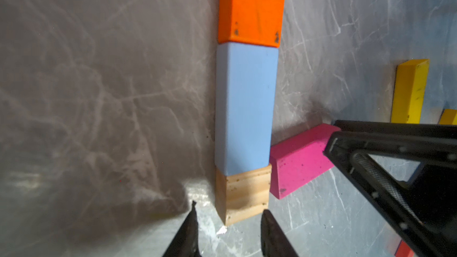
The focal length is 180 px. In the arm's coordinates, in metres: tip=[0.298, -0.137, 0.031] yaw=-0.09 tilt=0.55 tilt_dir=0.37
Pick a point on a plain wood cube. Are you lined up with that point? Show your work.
Plain wood cube: at (244, 194)
Spot straight below the gripper: (228, 216)
Error right in the image ≈ 0.009 m
Error up in the image ≈ 0.010 m
Image right, in the arm's axes = (cos(yaw), sin(yaw)) = (cos(-0.09), sin(-0.09)) = (0.996, -0.090)
Image up, in the arm's axes = (-sin(yaw), cos(yaw)) = (0.090, 0.996)
Move = error right × image right + error up × image up = 0.009 × (0.996, -0.090) + 0.010 × (0.090, 0.996) = (0.010, 0.009) m
Goal = tip + move = (0.298, -0.137) + (0.010, 0.009) = (0.308, -0.128) m
Distance to move = √(0.010² + 0.009²) = 0.013 m
Lined up (within 0.02 m)? 0.013 < 0.02, so yes
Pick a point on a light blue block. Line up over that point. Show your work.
Light blue block: at (247, 105)
Spot straight below the gripper: (228, 216)
Error right in the image ≈ 0.010 m
Error up in the image ≈ 0.057 m
Image right, in the arm's axes = (cos(yaw), sin(yaw)) = (cos(-0.09), sin(-0.09)) = (0.996, -0.090)
Image up, in the arm's axes = (-sin(yaw), cos(yaw)) = (0.090, 0.996)
Move = error right × image right + error up × image up = 0.010 × (0.996, -0.090) + 0.057 × (0.090, 0.996) = (0.015, 0.056) m
Goal = tip + move = (0.298, -0.137) + (0.015, 0.056) = (0.313, -0.081) m
Distance to move = √(0.015² + 0.056²) = 0.058 m
Already lined up (within 0.02 m)? 0.058 ≥ 0.02, so no
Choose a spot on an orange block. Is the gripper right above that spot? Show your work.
Orange block: at (252, 3)
Spot straight below the gripper: (228, 216)
Error right in the image ≈ 0.011 m
Error up in the image ≈ 0.099 m
Image right, in the arm's axes = (cos(yaw), sin(yaw)) = (cos(-0.09), sin(-0.09)) = (0.996, -0.090)
Image up, in the arm's axes = (-sin(yaw), cos(yaw)) = (0.090, 0.996)
Move = error right × image right + error up × image up = 0.011 × (0.996, -0.090) + 0.099 × (0.090, 0.996) = (0.020, 0.098) m
Goal = tip + move = (0.298, -0.137) + (0.020, 0.098) = (0.318, -0.039) m
Distance to move = √(0.020² + 0.098²) = 0.100 m
Lined up (within 0.02 m)? 0.100 ≥ 0.02, so no
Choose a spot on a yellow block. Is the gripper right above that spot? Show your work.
Yellow block: at (409, 92)
Spot straight below the gripper: (228, 216)
Error right in the image ≈ 0.199 m
Error up in the image ≈ 0.054 m
Image right, in the arm's axes = (cos(yaw), sin(yaw)) = (cos(-0.09), sin(-0.09)) = (0.996, -0.090)
Image up, in the arm's axes = (-sin(yaw), cos(yaw)) = (0.090, 0.996)
Move = error right × image right + error up × image up = 0.199 × (0.996, -0.090) + 0.054 × (0.090, 0.996) = (0.203, 0.036) m
Goal = tip + move = (0.298, -0.137) + (0.203, 0.036) = (0.501, -0.101) m
Distance to move = √(0.203² + 0.036²) = 0.206 m
Lined up (within 0.02 m)? 0.206 ≥ 0.02, so no
